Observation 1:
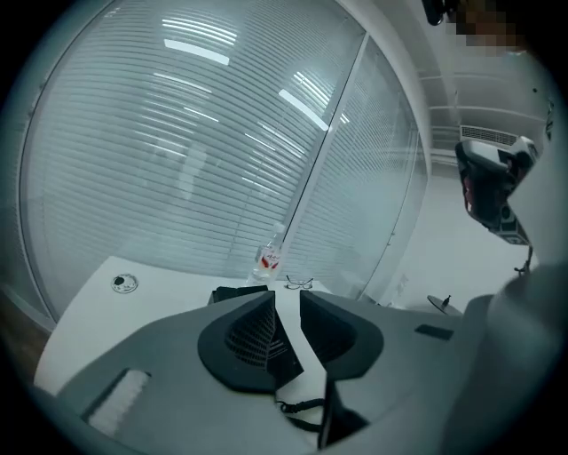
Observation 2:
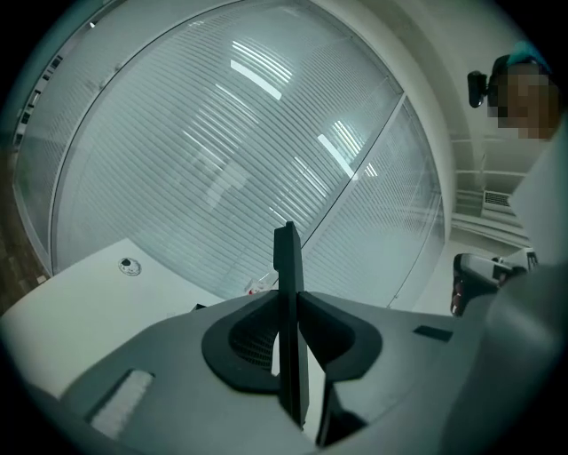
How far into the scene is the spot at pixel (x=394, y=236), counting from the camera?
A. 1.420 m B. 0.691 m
B. 0.691 m
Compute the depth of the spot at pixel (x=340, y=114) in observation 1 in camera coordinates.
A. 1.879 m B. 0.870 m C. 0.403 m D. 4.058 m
C. 0.403 m
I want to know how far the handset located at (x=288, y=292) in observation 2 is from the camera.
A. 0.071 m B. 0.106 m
B. 0.106 m
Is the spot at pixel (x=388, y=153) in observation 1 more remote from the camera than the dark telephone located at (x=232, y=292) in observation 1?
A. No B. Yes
B. Yes
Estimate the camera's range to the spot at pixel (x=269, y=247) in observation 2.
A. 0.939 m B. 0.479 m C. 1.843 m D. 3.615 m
B. 0.479 m
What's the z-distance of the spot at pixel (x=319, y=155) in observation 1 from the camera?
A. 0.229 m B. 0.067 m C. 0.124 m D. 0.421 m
D. 0.421 m
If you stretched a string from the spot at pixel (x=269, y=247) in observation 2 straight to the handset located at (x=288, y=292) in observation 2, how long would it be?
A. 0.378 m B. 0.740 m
A. 0.378 m
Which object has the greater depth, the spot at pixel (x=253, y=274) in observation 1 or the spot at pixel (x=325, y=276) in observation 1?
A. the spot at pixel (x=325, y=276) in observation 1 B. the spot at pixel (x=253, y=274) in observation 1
A. the spot at pixel (x=325, y=276) in observation 1
